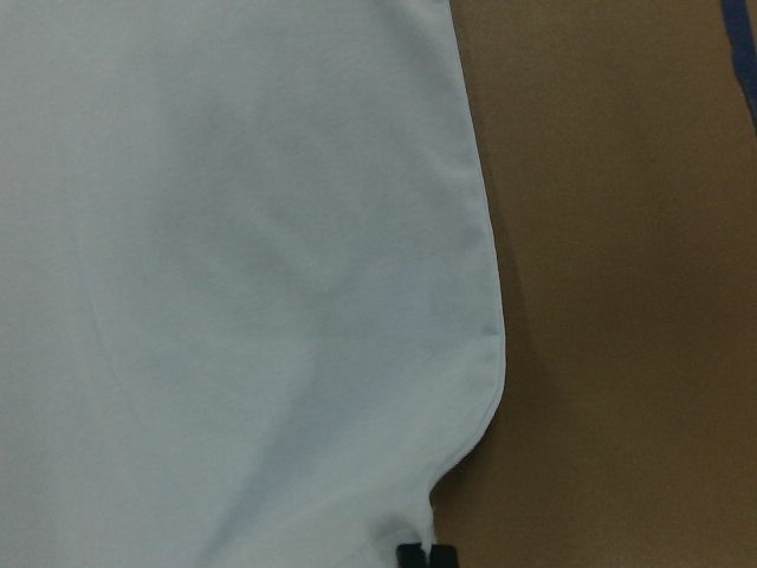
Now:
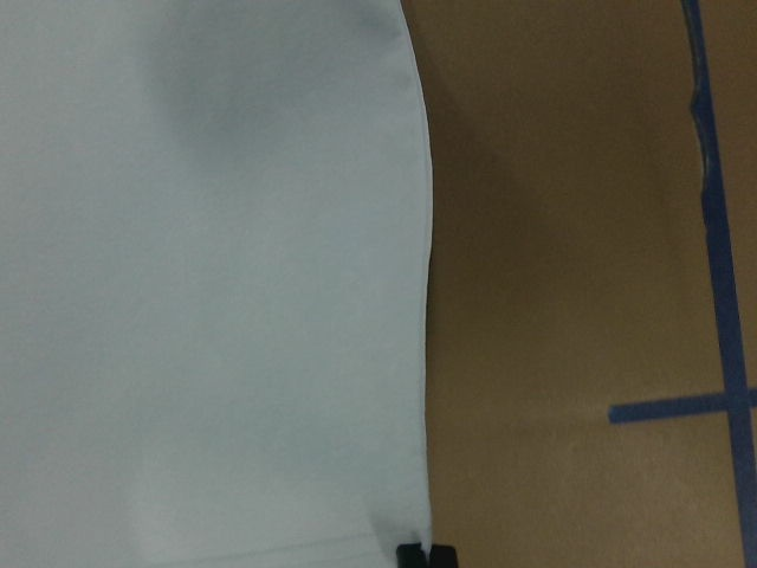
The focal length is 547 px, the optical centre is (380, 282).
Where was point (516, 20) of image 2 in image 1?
[572, 129]
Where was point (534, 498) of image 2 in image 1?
out of view
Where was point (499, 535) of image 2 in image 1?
out of view
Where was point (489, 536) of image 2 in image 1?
out of view
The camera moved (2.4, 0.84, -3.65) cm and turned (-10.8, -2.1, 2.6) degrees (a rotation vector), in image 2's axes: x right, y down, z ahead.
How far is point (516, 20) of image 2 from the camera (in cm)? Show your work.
Same point in image 1: (572, 129)
Lens distortion: small
With the camera's turn undone = (572, 129) rotated by (10.8, 2.1, -2.6) degrees = (601, -3)
Shift in x = 601 − 516 = 85 px
Pixels from centre = 601 − 380 = 221 px
Depth = (focal length × move right − pixels from centre × move ahead) / shift = (547 × 2.4 − 221 × (-3.65)) / 85 = (1312.8 − (-806.65)) / 85 = 2119.45 / 85 = 24.9 cm
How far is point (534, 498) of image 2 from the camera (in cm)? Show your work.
Same point in image 1: out of view, so can't triangulate
Depth by eye ≈ 27.8 cm
